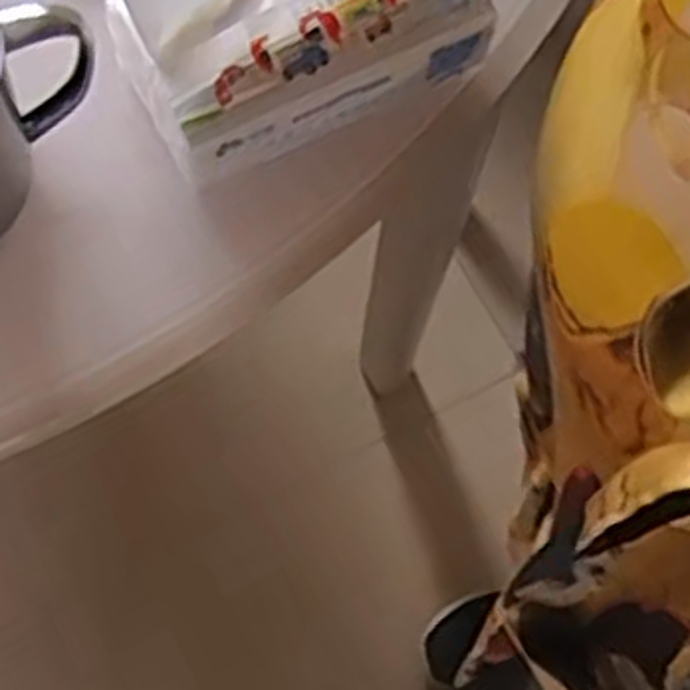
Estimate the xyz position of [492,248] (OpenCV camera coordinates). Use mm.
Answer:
(171, -112, 1389)

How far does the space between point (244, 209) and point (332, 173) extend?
0.184 feet

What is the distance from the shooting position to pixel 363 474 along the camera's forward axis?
1.401 metres

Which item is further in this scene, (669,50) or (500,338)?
(500,338)

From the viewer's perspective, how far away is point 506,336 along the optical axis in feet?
4.586

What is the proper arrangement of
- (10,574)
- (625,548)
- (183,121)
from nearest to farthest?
(625,548), (183,121), (10,574)

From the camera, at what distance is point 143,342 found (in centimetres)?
54.1

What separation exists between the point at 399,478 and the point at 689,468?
47.02 inches

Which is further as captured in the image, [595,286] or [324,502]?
[324,502]

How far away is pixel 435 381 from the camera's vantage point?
4.559 feet

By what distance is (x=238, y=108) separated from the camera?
52.0 cm

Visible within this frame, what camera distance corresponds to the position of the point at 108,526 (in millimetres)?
1324

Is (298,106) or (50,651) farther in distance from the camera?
(50,651)

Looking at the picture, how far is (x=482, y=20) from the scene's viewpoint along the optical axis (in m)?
0.553

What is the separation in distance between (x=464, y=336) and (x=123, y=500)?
0.437m

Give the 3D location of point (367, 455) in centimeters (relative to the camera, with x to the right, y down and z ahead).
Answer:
(2.7, 13.0, 139.8)

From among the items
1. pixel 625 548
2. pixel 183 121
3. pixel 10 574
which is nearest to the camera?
pixel 625 548

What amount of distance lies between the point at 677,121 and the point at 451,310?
1.129 metres

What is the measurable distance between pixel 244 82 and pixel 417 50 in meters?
0.085

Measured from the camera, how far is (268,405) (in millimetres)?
1346

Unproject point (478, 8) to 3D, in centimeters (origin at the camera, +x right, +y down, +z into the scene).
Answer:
(6.2, -15.6, 55.3)

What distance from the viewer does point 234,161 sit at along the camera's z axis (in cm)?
54.7

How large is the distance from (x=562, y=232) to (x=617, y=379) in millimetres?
38
